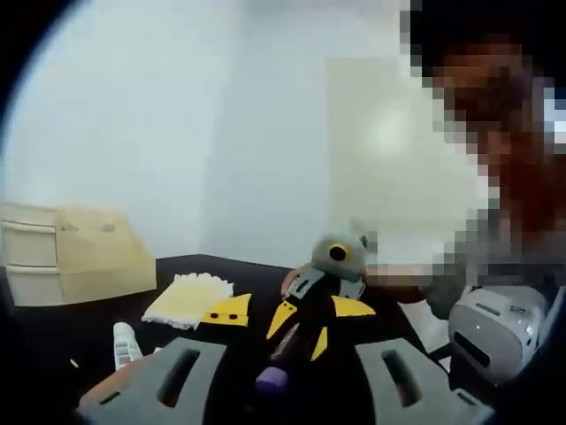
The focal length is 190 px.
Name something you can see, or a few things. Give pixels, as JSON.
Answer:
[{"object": "small white bottle", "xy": [125, 341]}, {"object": "beige drawer cabinet", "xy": [34, 256]}]

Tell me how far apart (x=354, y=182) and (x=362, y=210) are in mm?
90

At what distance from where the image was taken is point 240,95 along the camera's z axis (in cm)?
71.1

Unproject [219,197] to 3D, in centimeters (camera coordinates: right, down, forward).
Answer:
(-26.6, -6.4, 70.9)

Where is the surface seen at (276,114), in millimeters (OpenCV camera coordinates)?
(-41, -378, 654)

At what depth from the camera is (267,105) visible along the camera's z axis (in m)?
0.667

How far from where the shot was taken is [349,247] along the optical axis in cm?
21.6

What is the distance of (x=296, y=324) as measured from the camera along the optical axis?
0.643 ft

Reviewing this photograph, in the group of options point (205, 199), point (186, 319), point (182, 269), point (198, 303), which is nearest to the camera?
point (186, 319)

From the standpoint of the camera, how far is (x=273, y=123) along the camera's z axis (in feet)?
2.150

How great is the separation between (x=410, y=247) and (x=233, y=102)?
2.967 feet

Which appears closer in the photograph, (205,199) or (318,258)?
(318,258)

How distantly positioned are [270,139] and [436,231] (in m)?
0.667

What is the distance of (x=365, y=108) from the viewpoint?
55.0cm

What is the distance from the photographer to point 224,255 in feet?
2.275

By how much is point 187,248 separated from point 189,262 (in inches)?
4.90

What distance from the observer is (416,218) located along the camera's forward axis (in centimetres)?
49.2

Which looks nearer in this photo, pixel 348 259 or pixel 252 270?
pixel 348 259
